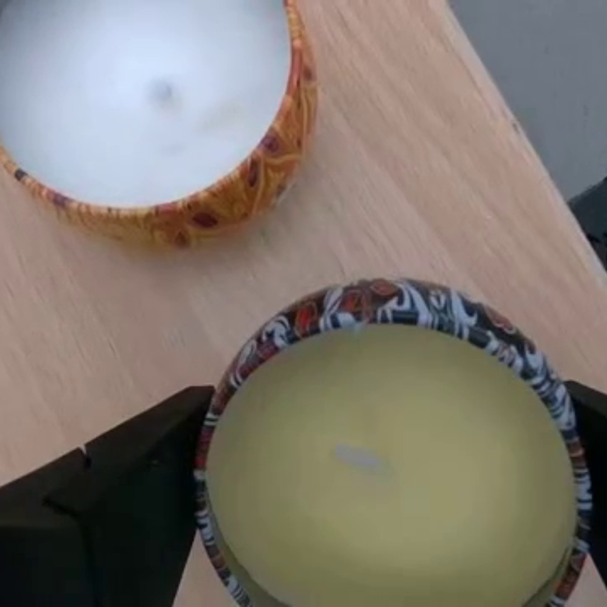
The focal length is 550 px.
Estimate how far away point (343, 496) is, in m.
0.087
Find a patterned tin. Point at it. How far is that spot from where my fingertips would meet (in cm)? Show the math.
Where the fingertips would meet: pixel (379, 402), depth ≈ 10.9 cm
Patterned tin: pixel (393, 459), depth ≈ 8.5 cm
Forward = object depth − fingertip depth = 8.5 − 10.9 = -2.4 cm
Right of the fingertips ≈ 0.0 cm
Down from the fingertips ≈ 0.5 cm
Straight-line distance = √(forward² + right² + down²) = √((-2.4)² + 0.0² + 0.5²) = 2.5 cm
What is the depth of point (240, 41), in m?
0.097
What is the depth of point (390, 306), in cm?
7.5
